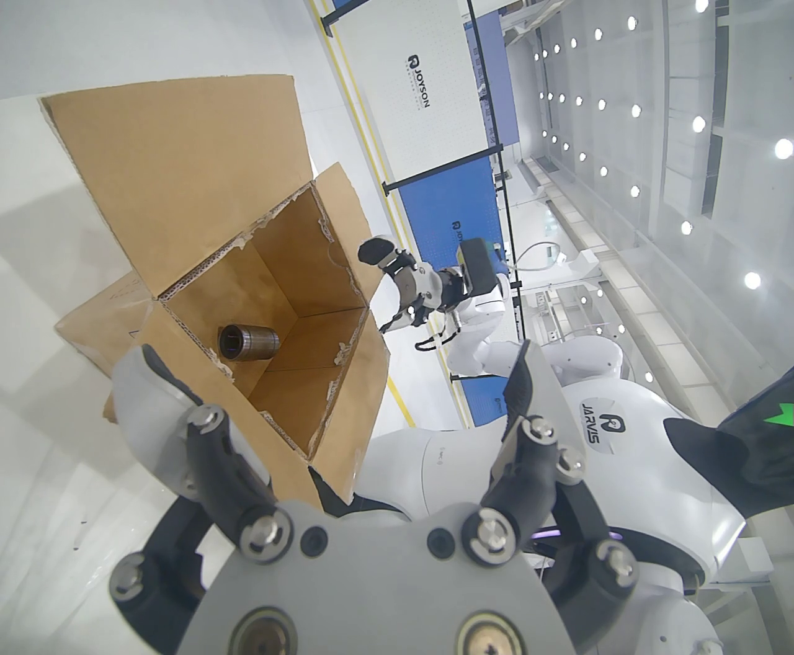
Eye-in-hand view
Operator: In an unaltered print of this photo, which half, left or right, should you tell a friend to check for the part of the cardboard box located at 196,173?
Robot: Left.
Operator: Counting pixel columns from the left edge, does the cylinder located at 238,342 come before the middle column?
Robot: Yes.
